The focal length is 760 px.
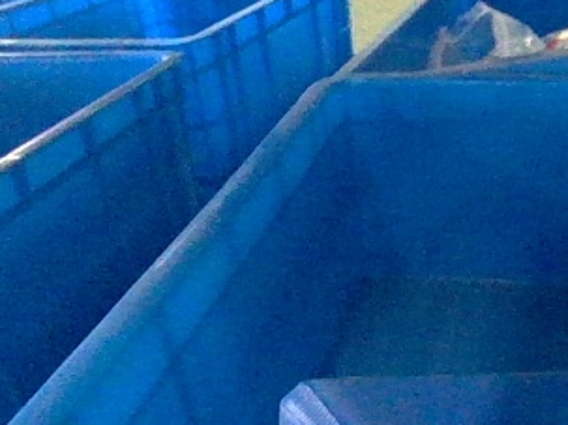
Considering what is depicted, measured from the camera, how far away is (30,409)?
0.25 metres

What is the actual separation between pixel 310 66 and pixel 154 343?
65.1cm

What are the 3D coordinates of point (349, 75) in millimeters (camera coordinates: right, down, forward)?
(46, -94, 532)

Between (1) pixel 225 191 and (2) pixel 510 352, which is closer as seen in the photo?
(1) pixel 225 191

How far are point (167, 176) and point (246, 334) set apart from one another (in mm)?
279

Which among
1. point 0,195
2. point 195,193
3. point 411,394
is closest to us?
point 411,394

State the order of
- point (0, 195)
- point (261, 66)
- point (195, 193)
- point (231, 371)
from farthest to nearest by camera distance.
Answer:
point (261, 66) > point (195, 193) > point (0, 195) > point (231, 371)

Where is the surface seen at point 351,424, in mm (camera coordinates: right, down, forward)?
(6, 19, 68)

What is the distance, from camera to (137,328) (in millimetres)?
293

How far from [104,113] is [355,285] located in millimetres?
210

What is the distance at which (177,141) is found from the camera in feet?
2.13

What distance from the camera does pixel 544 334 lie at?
19.28 inches

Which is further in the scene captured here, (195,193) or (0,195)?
(195,193)

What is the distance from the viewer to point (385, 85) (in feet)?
1.69

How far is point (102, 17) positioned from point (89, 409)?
0.87 metres

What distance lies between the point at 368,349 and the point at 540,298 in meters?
0.13

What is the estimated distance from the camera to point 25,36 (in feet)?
3.10

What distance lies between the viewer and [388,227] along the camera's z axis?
1.849ft

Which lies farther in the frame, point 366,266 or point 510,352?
point 366,266

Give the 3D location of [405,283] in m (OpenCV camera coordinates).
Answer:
(0.093, 0.054, 0.571)

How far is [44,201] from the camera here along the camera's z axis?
1.621 feet

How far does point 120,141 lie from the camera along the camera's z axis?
57.2 centimetres

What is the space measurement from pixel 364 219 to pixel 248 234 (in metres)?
0.19
